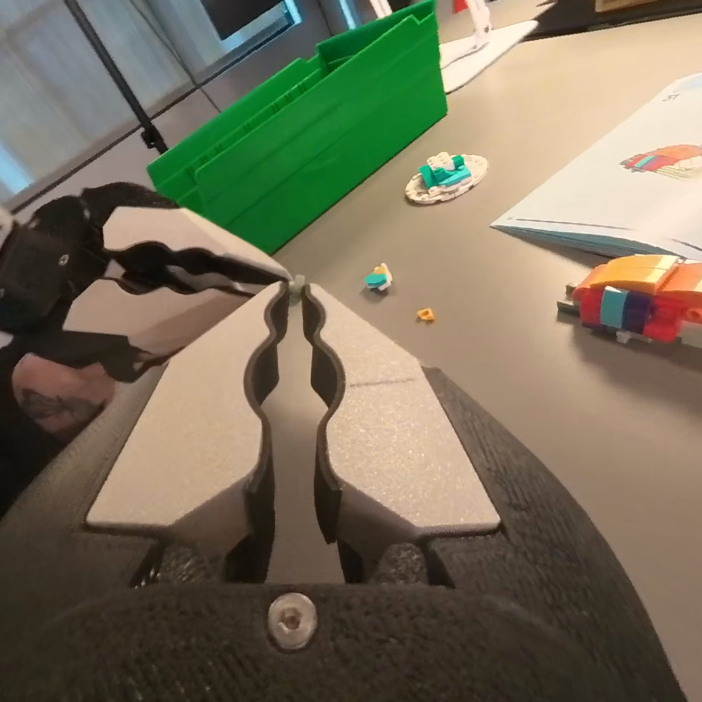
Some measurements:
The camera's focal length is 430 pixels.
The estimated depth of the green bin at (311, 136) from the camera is 36.2 centimetres.
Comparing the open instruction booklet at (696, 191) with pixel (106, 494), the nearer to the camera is pixel (106, 494).
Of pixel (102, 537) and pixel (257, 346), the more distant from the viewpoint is pixel (257, 346).
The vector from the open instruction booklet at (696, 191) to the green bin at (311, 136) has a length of 26.8 centimetres.
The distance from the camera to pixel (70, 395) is 24.2 centimetres.
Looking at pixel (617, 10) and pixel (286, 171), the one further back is pixel (617, 10).
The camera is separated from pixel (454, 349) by 22.9 centimetres.
